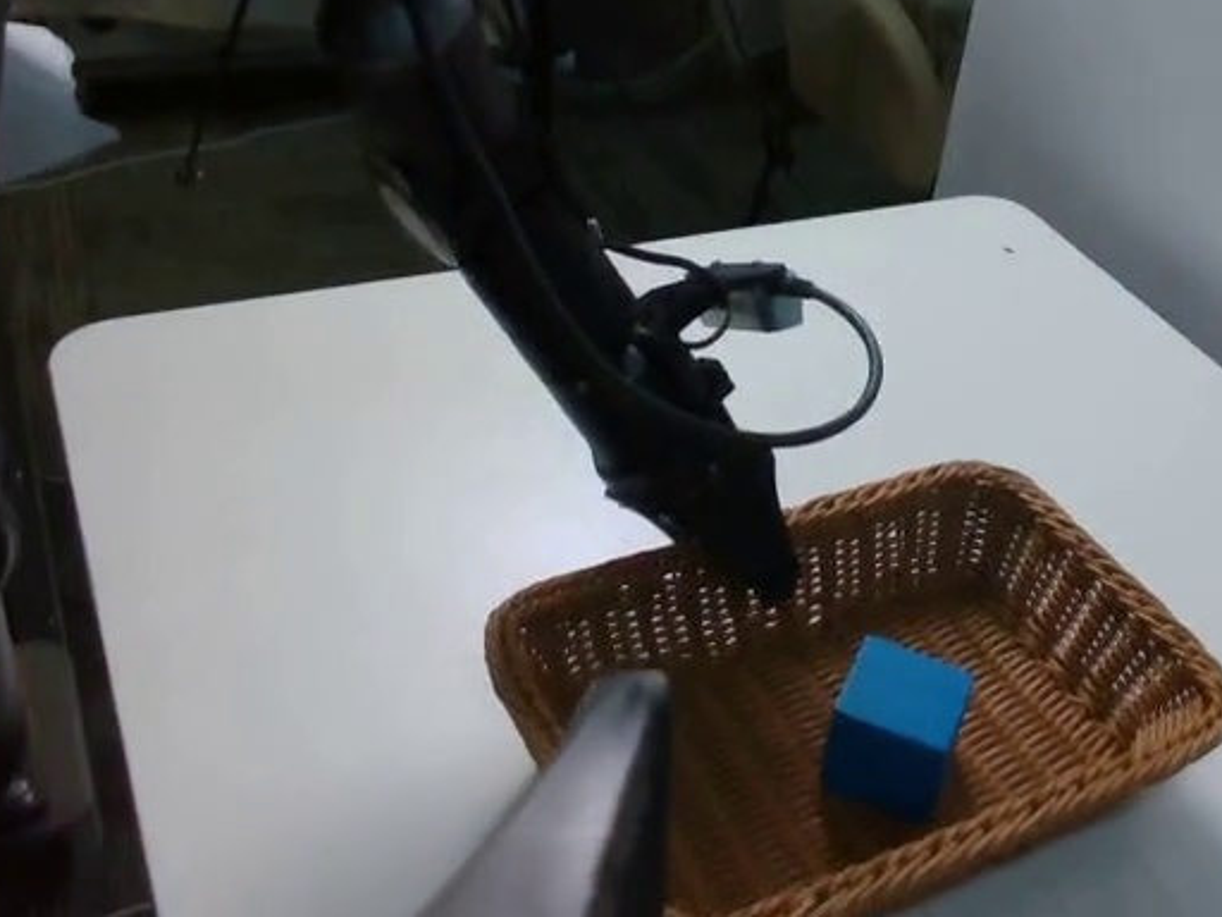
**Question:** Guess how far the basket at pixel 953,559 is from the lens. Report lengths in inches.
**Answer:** Measured from the camera, the basket at pixel 953,559 is 29.8 in away.

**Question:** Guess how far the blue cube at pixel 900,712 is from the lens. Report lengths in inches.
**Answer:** Measured from the camera, the blue cube at pixel 900,712 is 24.1 in away.

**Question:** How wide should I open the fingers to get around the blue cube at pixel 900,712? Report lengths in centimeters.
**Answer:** The real-world width of the blue cube at pixel 900,712 is close to 4.9 cm.

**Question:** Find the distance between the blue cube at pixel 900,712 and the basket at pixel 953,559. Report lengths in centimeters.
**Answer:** From the blue cube at pixel 900,712 to the basket at pixel 953,559 it is 16.0 cm.

